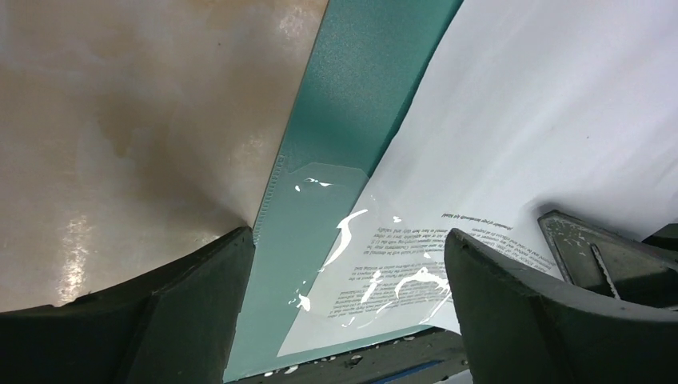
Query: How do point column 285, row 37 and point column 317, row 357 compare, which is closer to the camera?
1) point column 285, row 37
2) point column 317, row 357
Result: 1) point column 285, row 37
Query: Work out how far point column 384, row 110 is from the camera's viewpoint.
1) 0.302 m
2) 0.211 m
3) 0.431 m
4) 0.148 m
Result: 4) 0.148 m
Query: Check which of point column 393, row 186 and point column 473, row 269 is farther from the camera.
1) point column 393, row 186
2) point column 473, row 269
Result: 1) point column 393, row 186
